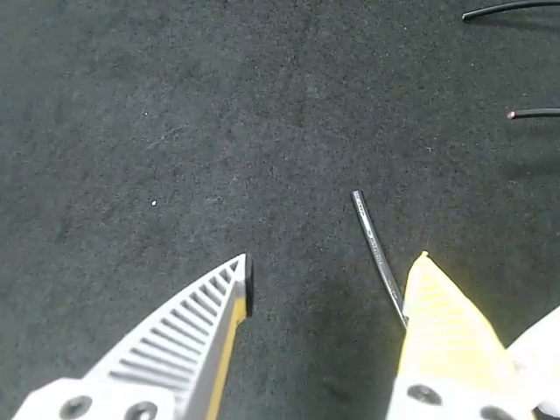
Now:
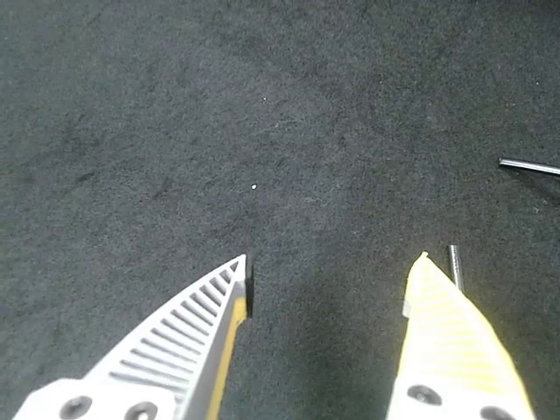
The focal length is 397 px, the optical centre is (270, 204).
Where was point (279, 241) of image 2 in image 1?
[189, 248]
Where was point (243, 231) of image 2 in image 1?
[153, 249]
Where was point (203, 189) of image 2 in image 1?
[104, 219]
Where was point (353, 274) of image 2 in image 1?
[268, 260]
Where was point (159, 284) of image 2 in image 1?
[80, 326]
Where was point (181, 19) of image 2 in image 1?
[46, 58]
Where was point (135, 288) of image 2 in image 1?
[56, 336]
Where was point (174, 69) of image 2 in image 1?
[49, 109]
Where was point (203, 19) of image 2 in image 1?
[68, 52]
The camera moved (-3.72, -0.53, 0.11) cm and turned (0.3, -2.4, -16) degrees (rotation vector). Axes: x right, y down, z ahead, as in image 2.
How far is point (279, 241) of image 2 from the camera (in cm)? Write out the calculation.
Same point in image 1: (189, 248)
Lens distortion: small
With the camera's turn undone = (189, 248) rotated by (-0.3, 2.4, 16) degrees = (197, 228)
Shift in x = 197 - 279 = -82 px
Pixels from centre = 197 - 270 = -73 px
Depth = (focal length * move right - pixels from centre * move ahead) / shift = (397 * (-3.72) - (-73) * 0.11) / (-82) = (-1476.84 - (-8.03)) / (-82) = -1468.81 / (-82) = 17.9 cm
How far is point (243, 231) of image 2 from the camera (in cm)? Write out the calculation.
Same point in image 1: (153, 249)
Lens distortion: small
With the camera's turn undone = (153, 249) rotated by (-0.3, 2.4, 16) degrees = (163, 219)
Shift in x = 163 - 243 = -80 px
Pixels from centre = 163 - 270 = -107 px
Depth = (focal length * move right - pixels from centre * move ahead) / shift = (397 * (-3.72) - (-107) * 0.11) / (-80) = (-1476.84 - (-11.77)) / (-80) = -1465.07 / (-80) = 18.3 cm
